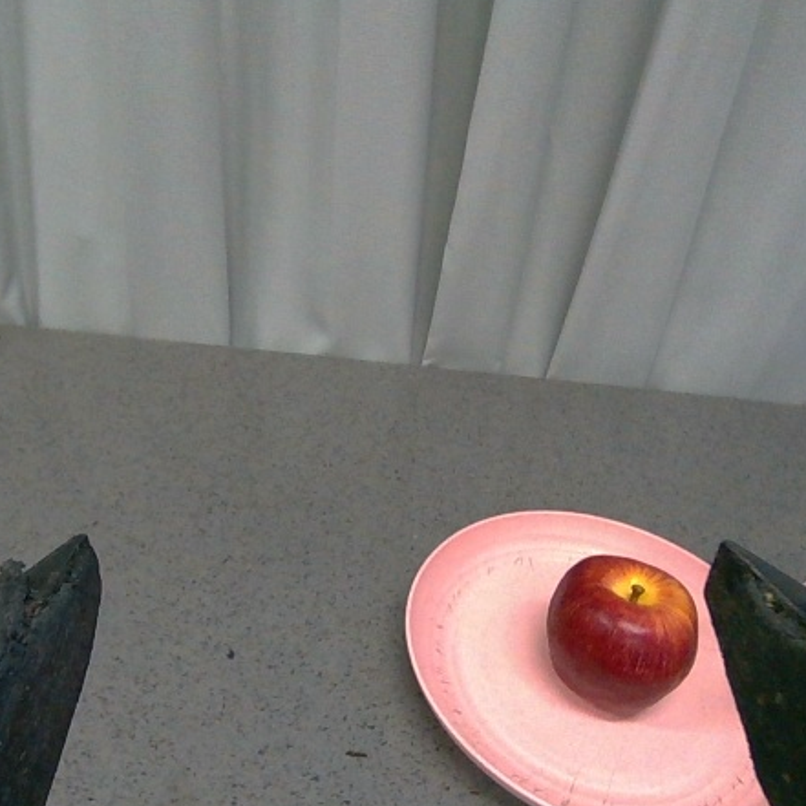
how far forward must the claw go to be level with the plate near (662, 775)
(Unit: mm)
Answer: about 159 millimetres
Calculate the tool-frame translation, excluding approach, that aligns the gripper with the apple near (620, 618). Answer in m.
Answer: right: 0.141 metres, then down: 0.206 metres
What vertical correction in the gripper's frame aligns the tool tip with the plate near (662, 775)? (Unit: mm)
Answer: down: 281 millimetres
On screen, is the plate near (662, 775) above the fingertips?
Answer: no
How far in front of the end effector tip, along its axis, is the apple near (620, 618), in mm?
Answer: about 198 millimetres
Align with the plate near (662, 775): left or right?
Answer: right
